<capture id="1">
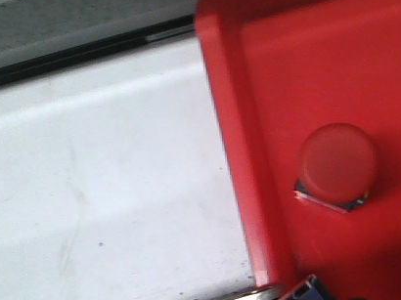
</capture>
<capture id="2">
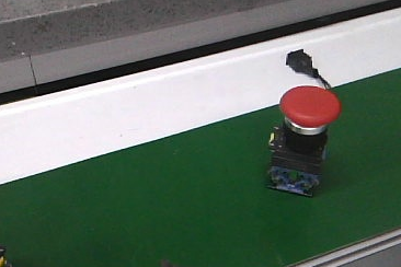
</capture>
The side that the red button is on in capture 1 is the right.
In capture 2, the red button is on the right.
